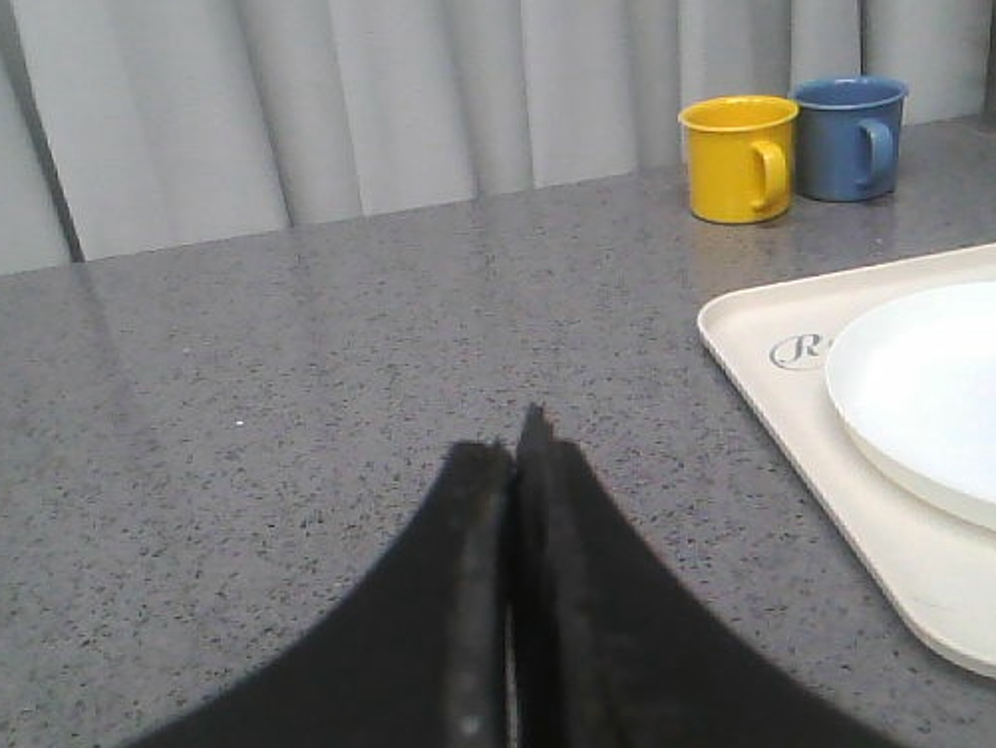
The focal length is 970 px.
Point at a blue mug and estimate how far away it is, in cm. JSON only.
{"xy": [849, 116], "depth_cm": 62.7}
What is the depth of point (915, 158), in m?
0.723
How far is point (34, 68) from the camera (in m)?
0.675
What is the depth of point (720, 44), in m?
0.738
